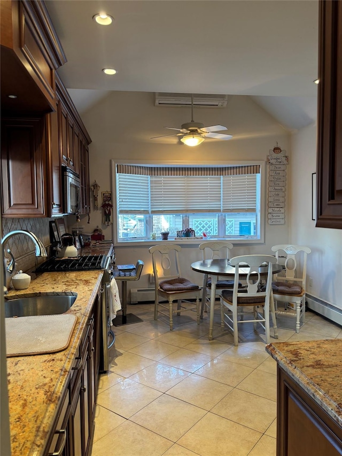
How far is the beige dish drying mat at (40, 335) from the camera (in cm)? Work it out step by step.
Edges: (5, 336), (73, 332)
True size: about 29.5 cm
Apparent size = sqrt((73 - 5)^2 + (336 - 332)^2) = 68 px
Focal length: about 320 px
Depth = focal length * true size / apparent size = 320 * 29.5 / 68 = 138.8 cm
